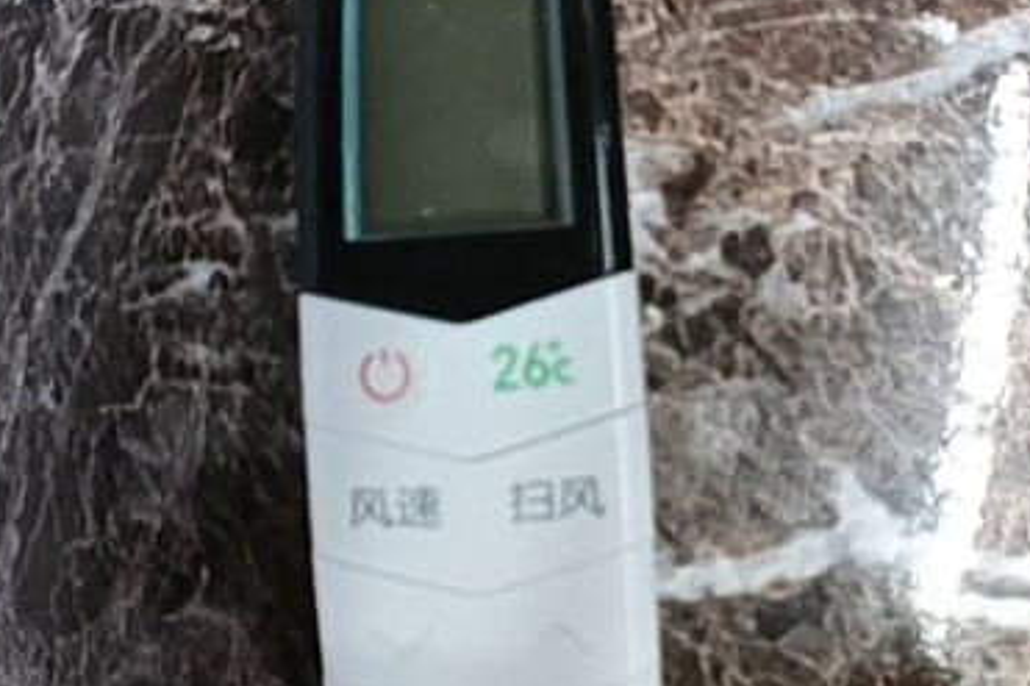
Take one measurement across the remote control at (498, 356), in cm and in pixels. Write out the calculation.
Real size ≈ 2.8 cm
Edge pixels: (304, 369), (639, 348)
Apparent size = √((639 - 304)² + (369 - 348)²) = 336 px
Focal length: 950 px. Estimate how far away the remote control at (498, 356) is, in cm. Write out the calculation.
Distance from the camera = focal length · real size / apparent size = 950 · 2.8 / 336 = 7.9 cm
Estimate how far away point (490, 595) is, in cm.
7.4
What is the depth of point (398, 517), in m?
0.075
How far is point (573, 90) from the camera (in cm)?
8.0
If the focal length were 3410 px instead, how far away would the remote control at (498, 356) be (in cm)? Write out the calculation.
Distance from the camera = focal length · real size / apparent size = 3410 · 2.8 / 336 = 28.4 cm
